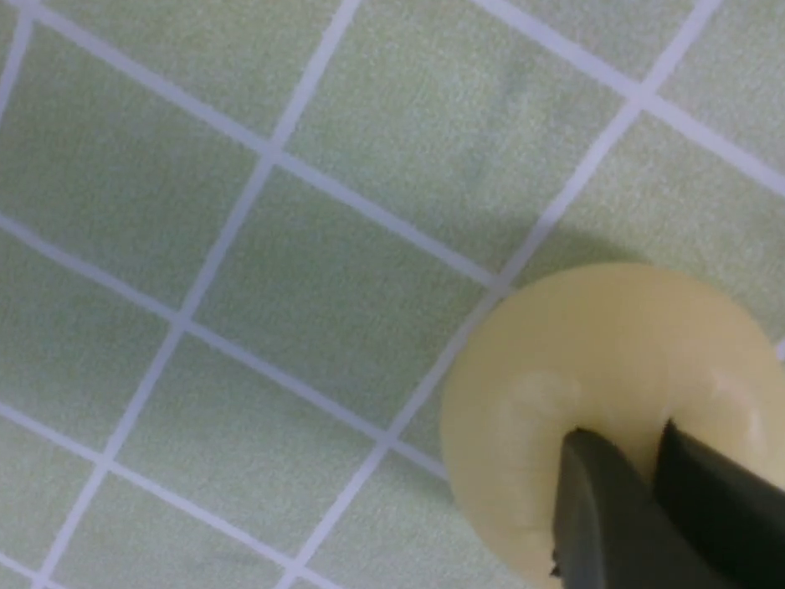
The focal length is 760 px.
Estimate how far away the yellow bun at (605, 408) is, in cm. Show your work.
Real size ≈ 5.4 cm
Edge pixels: (450, 481), (764, 334)
Size in pixels = √((764 - 450)² + (481 - 334)²) = 347 px
Depth = focal length · real size / size in pixels = 760 · 5.4 / 347 = 11.8 cm
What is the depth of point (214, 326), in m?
0.152
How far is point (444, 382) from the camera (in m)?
0.150
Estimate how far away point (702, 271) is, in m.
0.135
